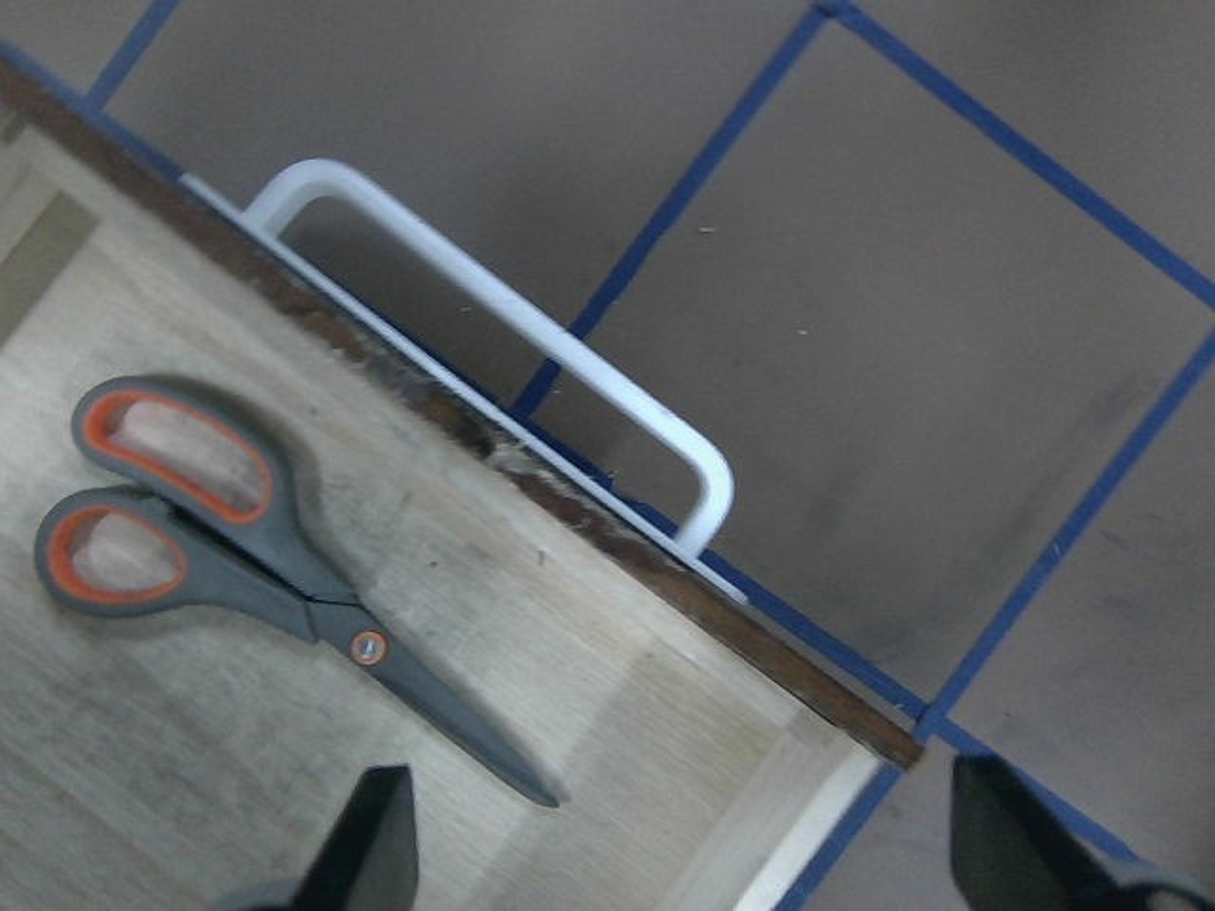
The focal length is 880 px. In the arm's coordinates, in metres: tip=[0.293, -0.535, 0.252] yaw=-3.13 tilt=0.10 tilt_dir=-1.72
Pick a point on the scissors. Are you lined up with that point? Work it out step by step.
Scissors: pixel (209, 532)
Spot straight below the gripper: (643, 629)
Gap right in the image ≈ -0.140 m
Gap up in the image ≈ 0.038 m
Image right, in the arm's axes = (cos(yaw), sin(yaw)) = (cos(-3.13), sin(-3.13)) = (-1.000, -0.012)
Image up, in the arm's axes = (-sin(yaw), cos(yaw)) = (0.012, -1.000)
Move = gap right × image right + gap up × image up = -0.140 × (-1.000, -0.012) + 0.038 × (0.012, -1.000) = (0.140, -0.036) m
New position = tip + move = (0.293, -0.535) + (0.140, -0.036) = (0.433, -0.571) m
Length of the move = √(0.140² + (-0.036)²) = 0.145 m
Lined up (within 0.02 m)? 0.145 ≥ 0.02, so no
